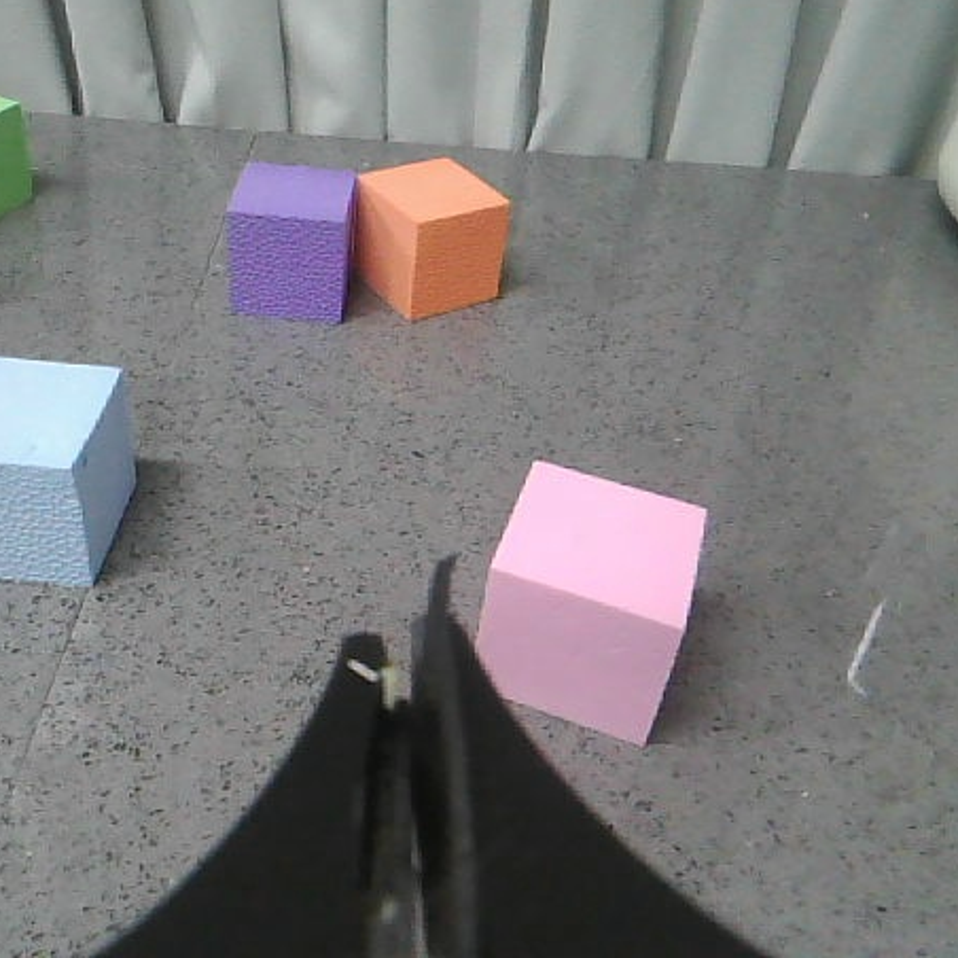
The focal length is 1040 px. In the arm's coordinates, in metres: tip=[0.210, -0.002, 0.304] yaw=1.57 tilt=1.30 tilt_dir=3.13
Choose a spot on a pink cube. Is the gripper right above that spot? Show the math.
Pink cube: at (594, 564)
Where the gripper would land: below the picture
Gap right in the picture ≈ 0.065 m
Gap up in the picture ≈ 0.169 m
Picture right, in the arm's axes = (cos(yaw), sin(yaw)) = (cos(1.57), sin(1.57)) = (0.001, 1.000)
Picture up, in the arm's axes = (-sin(yaw), cos(yaw)) = (-1.000, 0.001)
Move = gap right · picture right + gap up · picture up = 0.065 · (0.001, 1.000) + 0.169 · (-1.000, 0.001) = (-0.169, 0.065) m
Goal = tip + move = (0.210, -0.002) + (-0.169, 0.065) = (0.041, 0.063) m
Length of the move = √((-0.169)² + 0.065²) = 0.181 m
Lined up (within 0.02 m)? 0.181 ≥ 0.02, so no
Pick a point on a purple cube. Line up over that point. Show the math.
Purple cube: at (289, 221)
Where the gripper would land: below the picture
Gap right in the picture ≈ -0.050 m
Gap up in the picture ≈ 0.404 m
Picture right, in the arm's axes = (cos(yaw), sin(yaw)) = (cos(1.57), sin(1.57)) = (0.001, 1.000)
Picture up, in the arm's axes = (-sin(yaw), cos(yaw)) = (-1.000, 0.001)
Move = gap right · picture right + gap up · picture up = -0.050 · (0.001, 1.000) + 0.404 · (-1.000, 0.001) = (-0.404, -0.050) m
Goal = tip + move = (0.210, -0.002) + (-0.404, -0.050) = (-0.194, -0.052) m
Length of the move = √((-0.404)² + (-0.050)²) = 0.407 m
Lined up before moving (within 0.02 m)? 0.407 ≥ 0.02, so no
